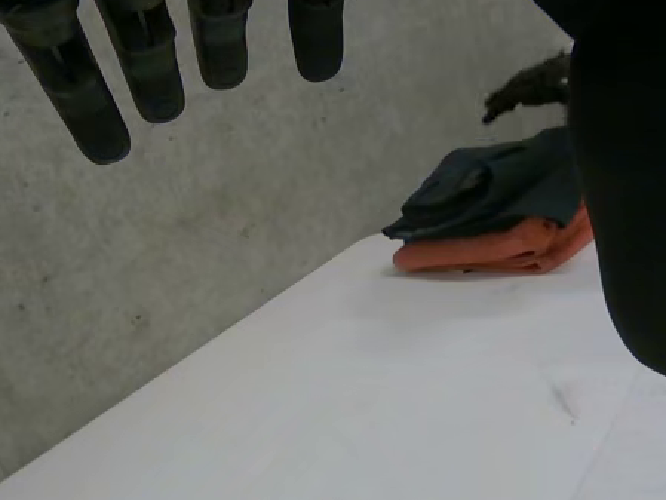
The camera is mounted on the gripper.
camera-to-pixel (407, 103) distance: 113 cm
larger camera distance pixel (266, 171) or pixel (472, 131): pixel (472, 131)
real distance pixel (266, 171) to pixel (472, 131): 60 cm
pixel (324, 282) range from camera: 85 cm
